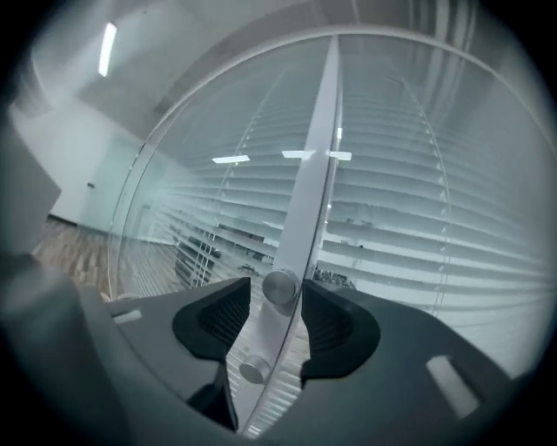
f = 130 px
Does the camera see the point at 341,191 at a greater distance than the point at 322,306? Answer: Yep
I want to know how far the point at 346,280 is from the camera. Roughly is fine. Answer: 11 cm
Tell me the distance from the camera to the point at 318,118. Roughly is fine. Answer: 13 cm
